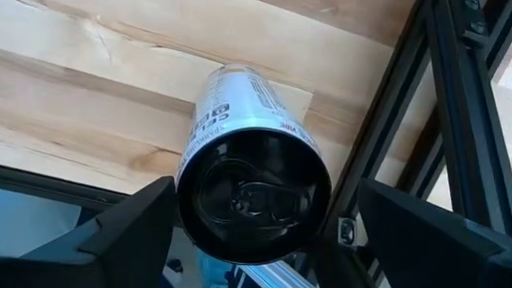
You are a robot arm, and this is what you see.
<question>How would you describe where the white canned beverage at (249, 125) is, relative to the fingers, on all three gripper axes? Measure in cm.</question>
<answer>left 0.9cm, up 2.0cm, forward 0.8cm</answer>
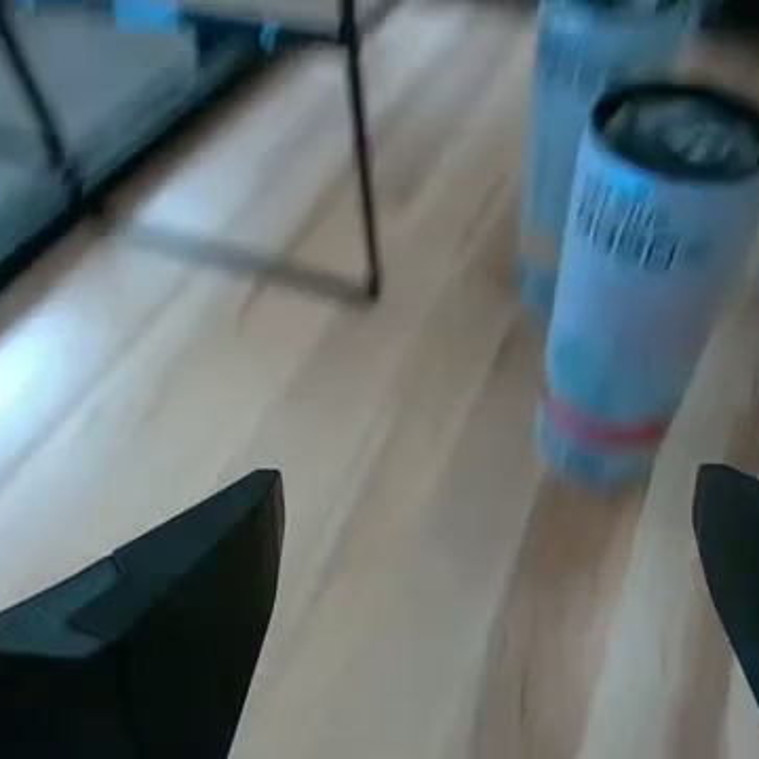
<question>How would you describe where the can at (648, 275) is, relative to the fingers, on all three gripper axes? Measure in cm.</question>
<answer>right 5.6cm, up 1.7cm, forward 10.5cm</answer>
